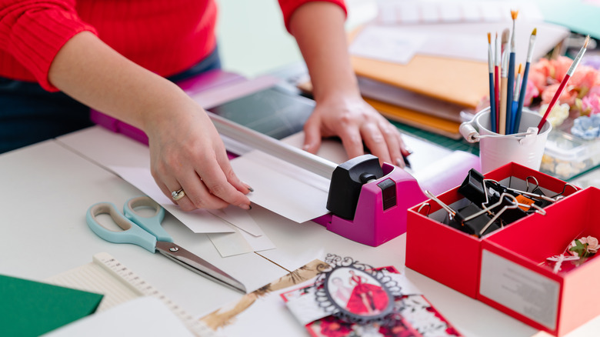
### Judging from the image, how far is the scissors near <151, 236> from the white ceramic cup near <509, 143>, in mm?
About 412 mm apart.

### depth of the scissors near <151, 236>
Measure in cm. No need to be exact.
Roughly 101 cm.

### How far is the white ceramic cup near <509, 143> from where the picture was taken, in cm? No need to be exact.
I'd estimate 103 cm.

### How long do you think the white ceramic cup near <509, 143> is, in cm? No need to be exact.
9 cm or so.

